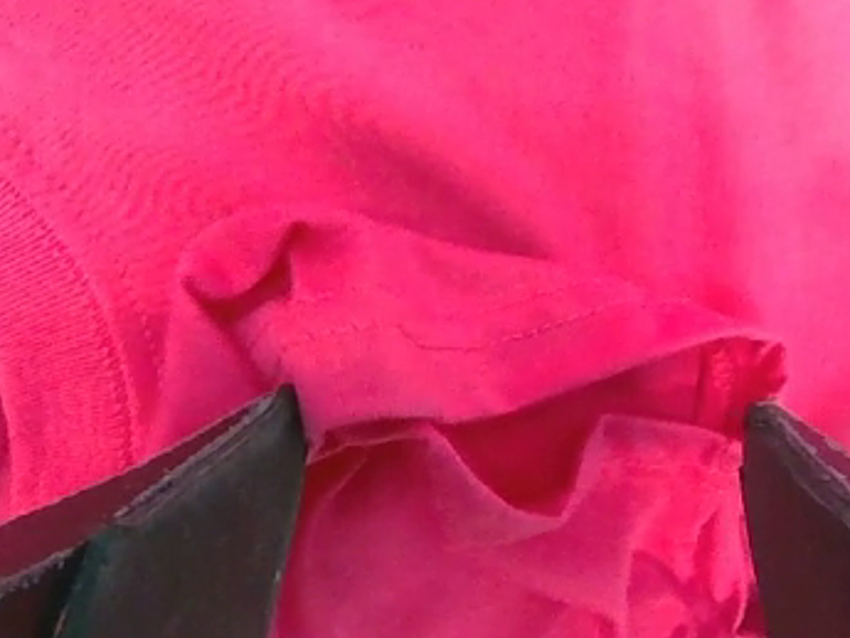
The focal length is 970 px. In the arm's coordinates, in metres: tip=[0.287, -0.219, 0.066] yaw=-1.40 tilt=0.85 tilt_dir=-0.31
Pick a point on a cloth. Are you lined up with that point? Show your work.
Cloth: pixel (548, 87)
Going straight down, the gripper lands at: (439, 373)
Gap right in the picture ≈ 0.029 m
Gap up in the picture ≈ 0.054 m
Picture right, in the arm's axes = (cos(yaw), sin(yaw)) = (cos(-1.40), sin(-1.40)) = (0.170, -0.985)
Picture up, in the arm's axes = (-sin(yaw), cos(yaw)) = (0.985, 0.170)
Move = gap right × picture right + gap up × picture up = 0.029 × (0.170, -0.985) + 0.054 × (0.985, 0.170) = (0.058, -0.019) m
Target = tip + move = (0.287, -0.219) + (0.058, -0.019) = (0.345, -0.238) m
Length of the move = √(0.058² + (-0.019)²) = 0.061 m
Lined up (within 0.02 m)? 0.061 ≥ 0.02, so no
